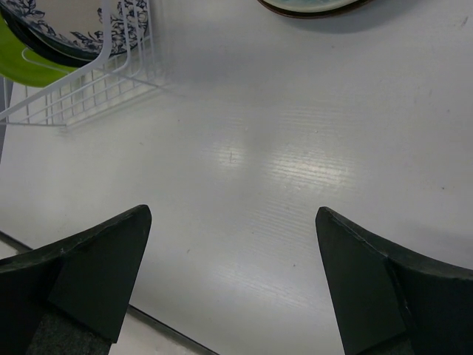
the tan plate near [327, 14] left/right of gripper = right
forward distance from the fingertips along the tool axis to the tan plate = 0.238 metres
